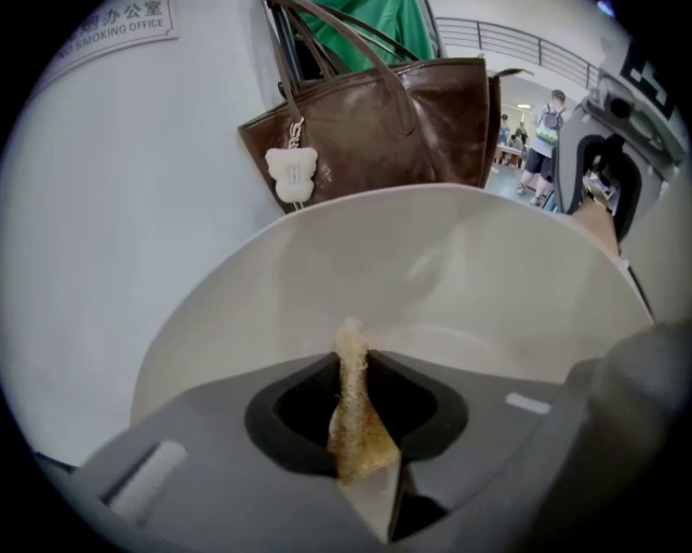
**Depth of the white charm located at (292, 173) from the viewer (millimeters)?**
Close to 183mm.

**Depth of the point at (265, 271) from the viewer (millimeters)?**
Close to 102mm.

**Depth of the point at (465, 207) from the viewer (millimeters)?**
Close to 93mm.

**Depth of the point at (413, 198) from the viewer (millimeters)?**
Close to 99mm.

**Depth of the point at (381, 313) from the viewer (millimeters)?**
Close to 125mm.

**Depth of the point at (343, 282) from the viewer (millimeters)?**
Close to 122mm.

